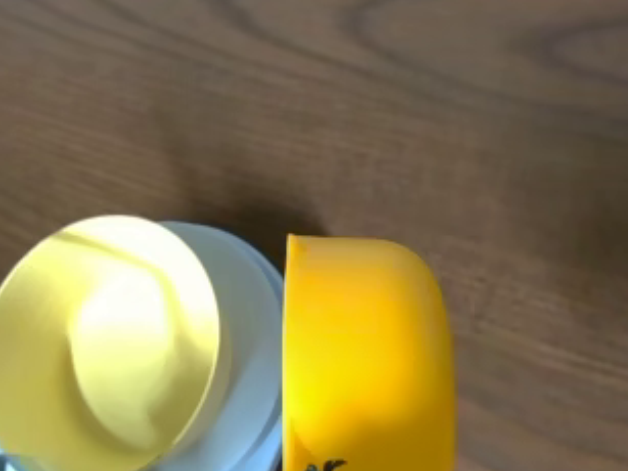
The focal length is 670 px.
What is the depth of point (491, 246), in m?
0.333
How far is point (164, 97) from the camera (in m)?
0.419
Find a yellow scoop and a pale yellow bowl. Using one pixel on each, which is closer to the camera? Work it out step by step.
Yellow scoop: at (367, 332), depth ≈ 11.6 cm
Pale yellow bowl: at (103, 349), depth ≈ 33.2 cm
Compare the depths: 11.6 < 33.2
Closer to the camera: yellow scoop
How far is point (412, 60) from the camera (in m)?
0.375
